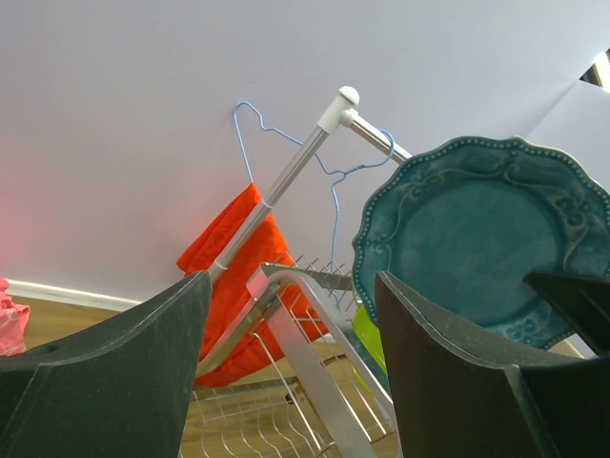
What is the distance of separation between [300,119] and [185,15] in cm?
24.6

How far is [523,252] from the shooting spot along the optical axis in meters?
0.312

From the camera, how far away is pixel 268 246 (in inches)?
22.97

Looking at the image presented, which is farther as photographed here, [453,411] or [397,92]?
[397,92]

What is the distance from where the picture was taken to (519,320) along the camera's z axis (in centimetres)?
32.1

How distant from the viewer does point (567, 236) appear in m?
0.295

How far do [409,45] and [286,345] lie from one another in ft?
1.908

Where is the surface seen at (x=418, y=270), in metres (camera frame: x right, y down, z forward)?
(0.098, 0.033, 0.329)

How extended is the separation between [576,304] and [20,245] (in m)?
0.761

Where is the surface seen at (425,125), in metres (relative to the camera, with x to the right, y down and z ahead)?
(0.254, -0.232, 0.800)

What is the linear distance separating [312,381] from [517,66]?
32.14 inches

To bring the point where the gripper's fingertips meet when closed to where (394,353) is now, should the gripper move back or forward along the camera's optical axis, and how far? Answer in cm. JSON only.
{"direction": "back", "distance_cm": 3.0}

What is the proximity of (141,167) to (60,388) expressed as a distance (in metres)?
0.617

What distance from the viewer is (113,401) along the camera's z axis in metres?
0.076

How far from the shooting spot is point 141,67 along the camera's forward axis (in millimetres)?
527

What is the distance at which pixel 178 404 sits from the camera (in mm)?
113

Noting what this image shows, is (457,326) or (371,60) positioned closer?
(457,326)

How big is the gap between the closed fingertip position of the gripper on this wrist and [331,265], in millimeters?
803

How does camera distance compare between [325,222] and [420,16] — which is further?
[325,222]

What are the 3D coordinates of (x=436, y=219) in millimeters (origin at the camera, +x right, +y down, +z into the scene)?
(108, -11, 314)

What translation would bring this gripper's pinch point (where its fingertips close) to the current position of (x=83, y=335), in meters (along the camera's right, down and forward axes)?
(-0.045, 0.005, -0.064)

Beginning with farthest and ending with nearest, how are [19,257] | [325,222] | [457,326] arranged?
1. [325,222]
2. [19,257]
3. [457,326]

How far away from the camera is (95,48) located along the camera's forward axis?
0.493m

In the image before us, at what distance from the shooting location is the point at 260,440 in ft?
2.254

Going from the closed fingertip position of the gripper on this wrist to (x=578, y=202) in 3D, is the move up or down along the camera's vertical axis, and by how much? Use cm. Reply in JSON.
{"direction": "up", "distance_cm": 4.2}

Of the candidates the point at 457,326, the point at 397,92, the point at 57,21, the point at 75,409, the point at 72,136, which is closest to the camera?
the point at 75,409

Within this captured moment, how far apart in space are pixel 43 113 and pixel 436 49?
660mm
